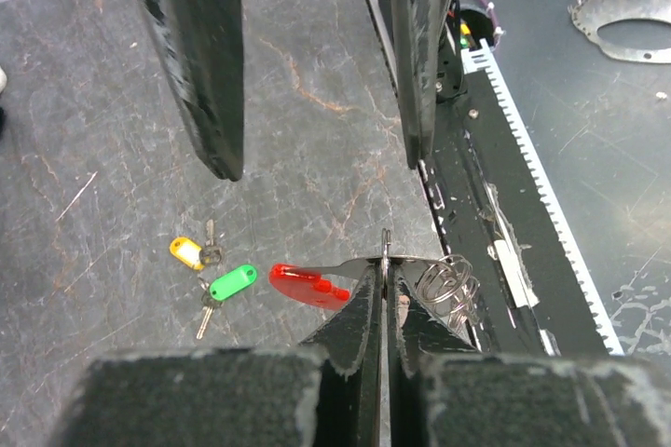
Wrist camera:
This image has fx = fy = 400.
Going by the picture, should the green key at (231, 283) be shifted right or left to make it more off-centre?
(a) right
(b) left
b
If the robot turned its wrist camera as little as possible so that the green key at (231, 283) ended up dead centre, would it turn right or left?
(a) left
(b) right
a
Would nudging the camera leftward bring the yellow key at (184, 249) closer to the middle of the view?
(a) yes
(b) no
a
